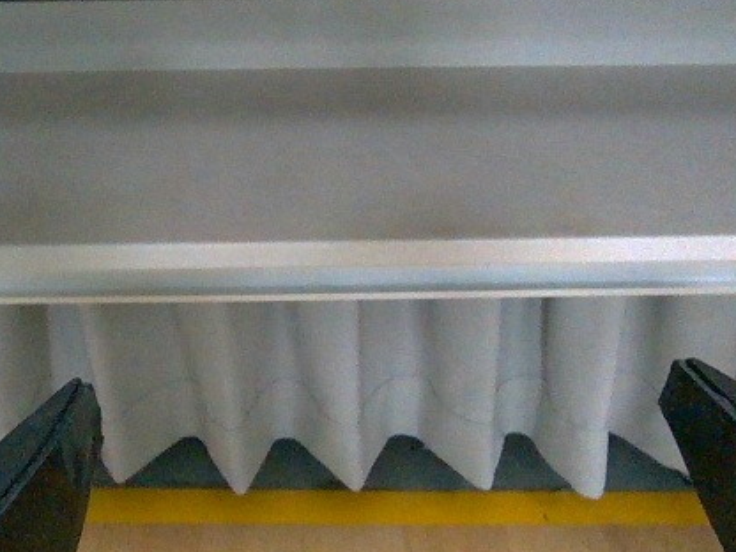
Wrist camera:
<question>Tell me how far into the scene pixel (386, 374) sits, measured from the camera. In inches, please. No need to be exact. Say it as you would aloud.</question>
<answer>Thirty-three inches.</answer>
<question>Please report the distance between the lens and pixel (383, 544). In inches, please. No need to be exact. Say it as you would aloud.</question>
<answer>Thirty-two inches.</answer>
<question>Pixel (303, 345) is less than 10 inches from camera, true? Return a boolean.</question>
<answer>False</answer>
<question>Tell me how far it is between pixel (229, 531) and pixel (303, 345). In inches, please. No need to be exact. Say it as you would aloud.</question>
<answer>Nine inches.</answer>
